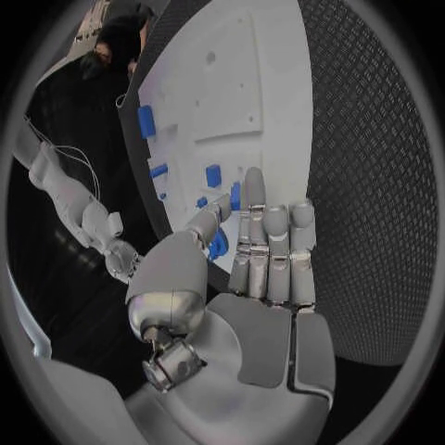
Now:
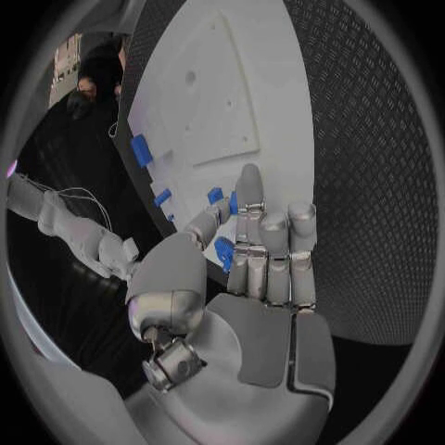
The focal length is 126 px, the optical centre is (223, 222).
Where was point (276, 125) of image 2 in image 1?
[280, 112]
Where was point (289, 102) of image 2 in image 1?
[294, 95]
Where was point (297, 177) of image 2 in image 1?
[293, 163]
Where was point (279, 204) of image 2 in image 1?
[274, 188]
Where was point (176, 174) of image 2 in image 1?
[177, 149]
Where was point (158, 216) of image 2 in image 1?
[148, 192]
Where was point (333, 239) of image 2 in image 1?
[323, 234]
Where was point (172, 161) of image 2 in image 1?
[175, 136]
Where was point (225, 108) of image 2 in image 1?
[237, 89]
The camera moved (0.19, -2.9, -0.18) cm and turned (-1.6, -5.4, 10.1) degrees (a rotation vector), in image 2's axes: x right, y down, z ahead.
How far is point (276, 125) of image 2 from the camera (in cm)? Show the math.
Same point in image 1: (280, 112)
Lens distortion: too large to triangulate
Estimated depth ≈ 9.0 cm
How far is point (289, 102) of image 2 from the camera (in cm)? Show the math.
Same point in image 1: (294, 95)
Lens distortion: too large to triangulate
Estimated depth ≈ 7.3 cm
